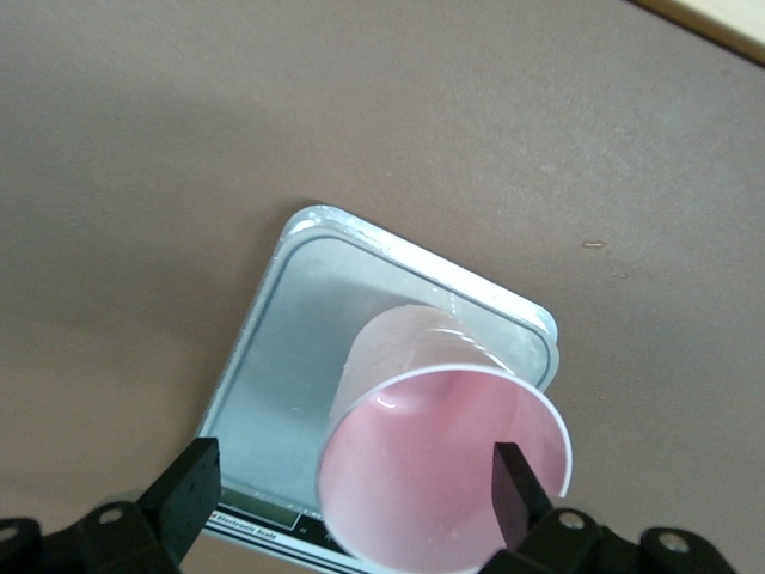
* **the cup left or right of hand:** Right
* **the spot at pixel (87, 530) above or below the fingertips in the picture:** Below
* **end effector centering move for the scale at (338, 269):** Left by 0.01 m, then up by 0.07 m
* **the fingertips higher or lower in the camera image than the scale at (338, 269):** Lower
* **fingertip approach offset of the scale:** 0.04 m
